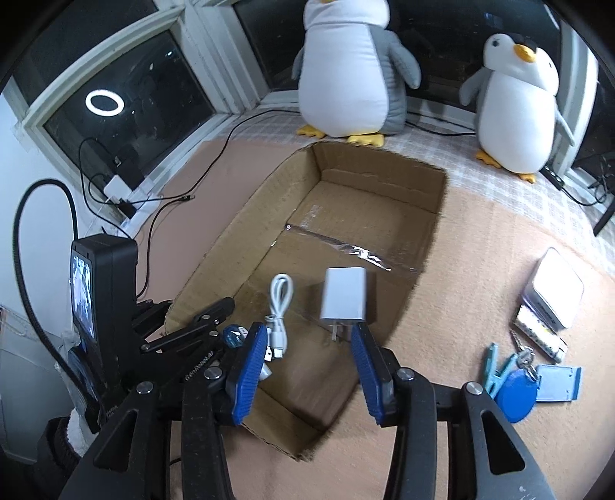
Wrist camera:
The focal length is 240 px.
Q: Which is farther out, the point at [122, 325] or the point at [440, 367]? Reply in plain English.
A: The point at [440, 367] sits farther back.
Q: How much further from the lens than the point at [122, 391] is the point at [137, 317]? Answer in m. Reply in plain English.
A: By about 0.083 m.
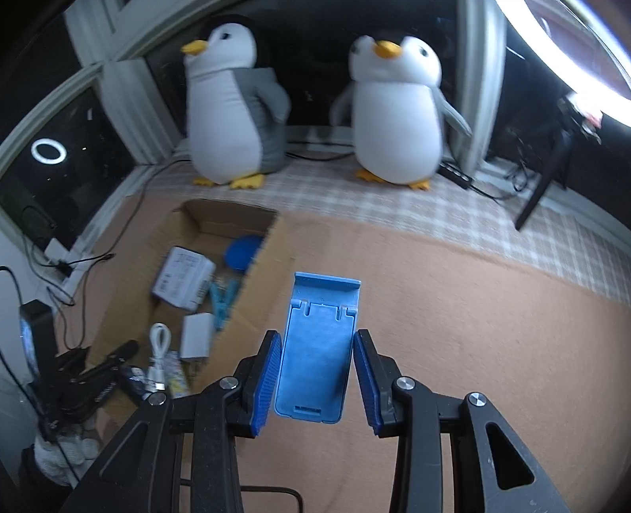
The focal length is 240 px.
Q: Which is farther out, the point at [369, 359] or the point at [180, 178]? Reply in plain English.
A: The point at [180, 178] sits farther back.
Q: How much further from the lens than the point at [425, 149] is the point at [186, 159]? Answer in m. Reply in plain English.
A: By about 0.254 m.
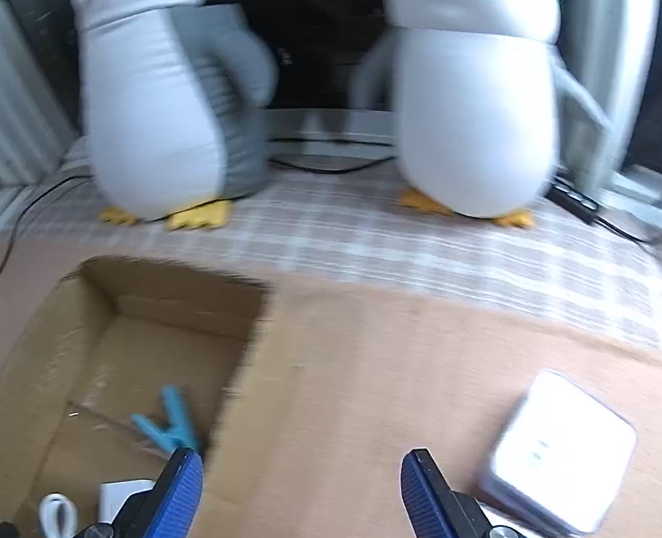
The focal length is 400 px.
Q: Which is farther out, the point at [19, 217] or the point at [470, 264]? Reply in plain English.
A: The point at [19, 217] sits farther back.
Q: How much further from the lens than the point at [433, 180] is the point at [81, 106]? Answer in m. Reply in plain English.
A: By about 0.221 m.
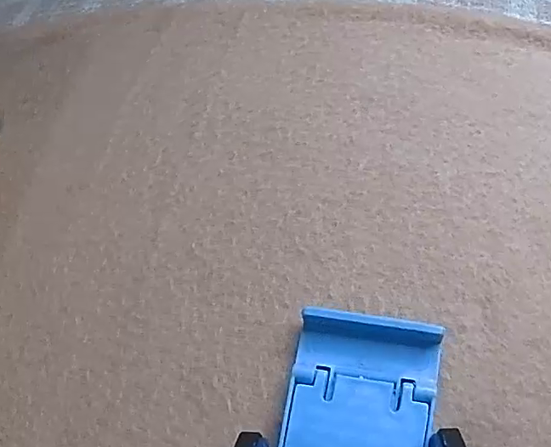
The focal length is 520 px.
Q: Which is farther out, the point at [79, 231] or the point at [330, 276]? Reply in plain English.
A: The point at [79, 231] sits farther back.
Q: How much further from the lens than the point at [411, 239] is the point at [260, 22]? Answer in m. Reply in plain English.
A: By about 0.055 m.
